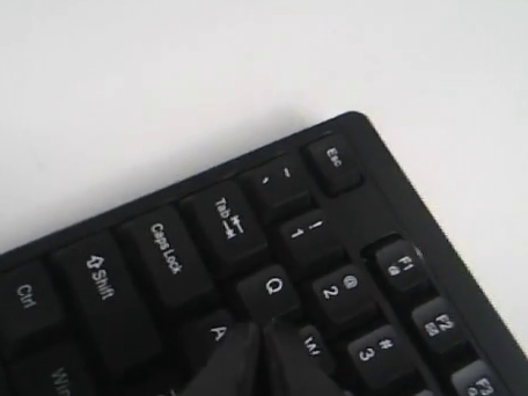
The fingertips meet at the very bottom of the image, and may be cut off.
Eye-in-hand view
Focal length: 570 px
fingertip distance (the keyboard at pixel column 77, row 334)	5.5 centimeters
